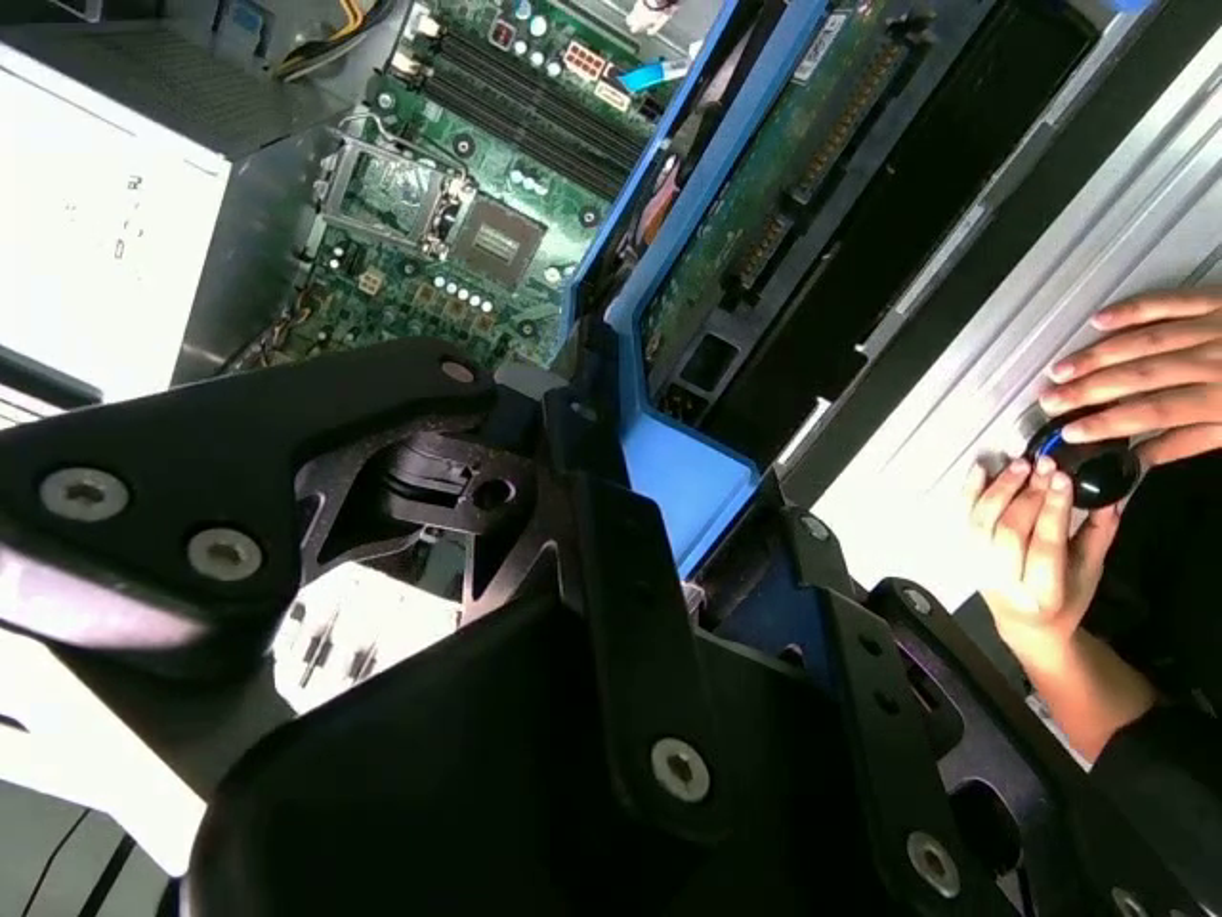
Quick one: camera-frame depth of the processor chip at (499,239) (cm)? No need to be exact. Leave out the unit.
42
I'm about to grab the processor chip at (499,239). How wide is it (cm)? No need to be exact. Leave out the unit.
4
